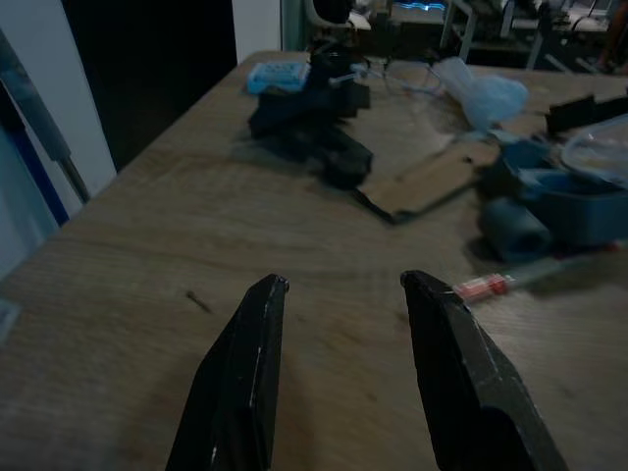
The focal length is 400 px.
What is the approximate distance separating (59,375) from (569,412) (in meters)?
0.202

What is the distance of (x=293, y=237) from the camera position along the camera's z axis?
0.236 m

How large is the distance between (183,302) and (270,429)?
0.131 m

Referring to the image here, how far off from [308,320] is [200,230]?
9.3 cm

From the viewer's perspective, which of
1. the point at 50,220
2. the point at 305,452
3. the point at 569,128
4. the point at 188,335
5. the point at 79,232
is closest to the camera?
the point at 305,452

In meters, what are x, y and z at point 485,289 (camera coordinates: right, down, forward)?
(0.082, 0.028, 0.197)

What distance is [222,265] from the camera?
216mm

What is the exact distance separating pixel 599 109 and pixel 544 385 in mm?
293

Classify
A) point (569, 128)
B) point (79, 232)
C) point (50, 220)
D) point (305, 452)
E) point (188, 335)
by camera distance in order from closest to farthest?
point (305, 452)
point (188, 335)
point (79, 232)
point (569, 128)
point (50, 220)

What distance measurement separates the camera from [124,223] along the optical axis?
0.796 feet

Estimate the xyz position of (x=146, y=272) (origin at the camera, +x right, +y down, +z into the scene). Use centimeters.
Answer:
(-9.0, 2.0, 21.1)

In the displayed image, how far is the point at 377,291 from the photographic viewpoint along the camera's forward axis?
0.661 feet

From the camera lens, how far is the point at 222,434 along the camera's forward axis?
63 mm

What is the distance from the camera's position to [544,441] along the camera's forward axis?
0.061 m

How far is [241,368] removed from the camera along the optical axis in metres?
0.072

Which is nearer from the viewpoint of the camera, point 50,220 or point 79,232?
point 79,232

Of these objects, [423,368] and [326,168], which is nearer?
[423,368]

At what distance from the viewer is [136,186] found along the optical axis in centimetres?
27.7

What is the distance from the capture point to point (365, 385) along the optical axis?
0.160m

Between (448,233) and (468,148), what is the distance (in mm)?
120

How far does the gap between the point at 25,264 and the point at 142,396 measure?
0.116 metres

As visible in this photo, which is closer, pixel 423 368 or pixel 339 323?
pixel 423 368

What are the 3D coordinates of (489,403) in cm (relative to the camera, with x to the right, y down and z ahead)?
(2.7, 2.7, 6.4)
